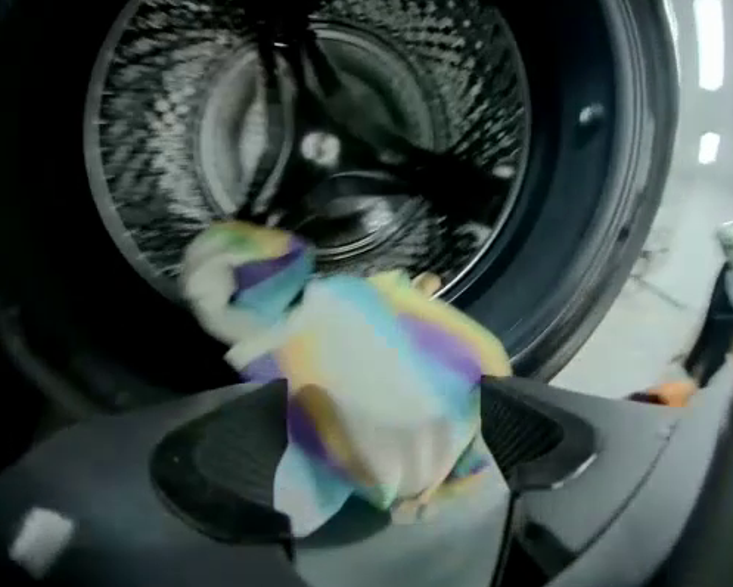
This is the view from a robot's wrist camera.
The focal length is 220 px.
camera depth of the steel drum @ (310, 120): 37.1 cm
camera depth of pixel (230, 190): 39.4 cm
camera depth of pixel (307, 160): 42.3 cm
